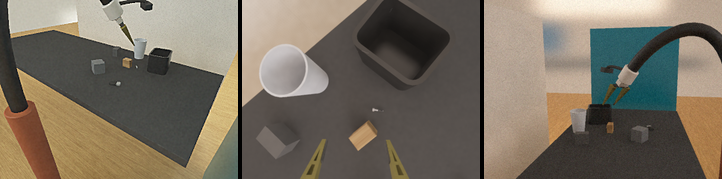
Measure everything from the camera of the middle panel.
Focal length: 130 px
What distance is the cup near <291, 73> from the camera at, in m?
That's 0.254 m.
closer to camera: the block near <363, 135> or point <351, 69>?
The block near <363, 135> is nearer the lens.
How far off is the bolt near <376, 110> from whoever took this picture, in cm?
Close to 26.5 cm.
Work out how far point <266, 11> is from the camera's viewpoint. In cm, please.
I'd estimate 47.7 cm.
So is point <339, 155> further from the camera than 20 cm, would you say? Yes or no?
yes
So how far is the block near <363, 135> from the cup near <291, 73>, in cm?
The distance is about 17.8 cm.
